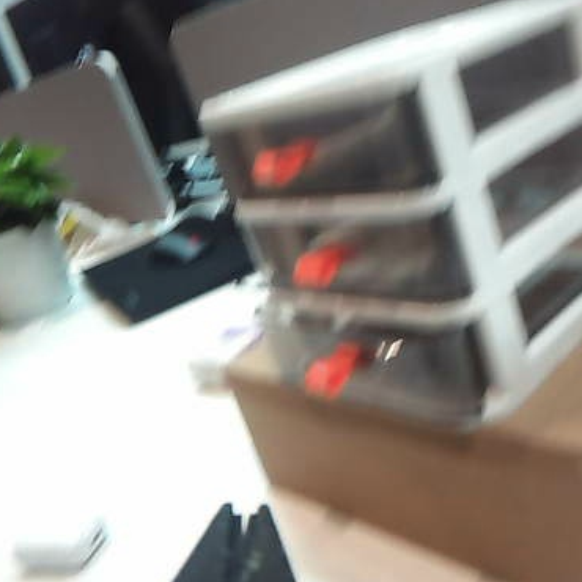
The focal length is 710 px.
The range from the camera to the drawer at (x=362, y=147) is 28 cm.
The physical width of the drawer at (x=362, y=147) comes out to 4 cm.
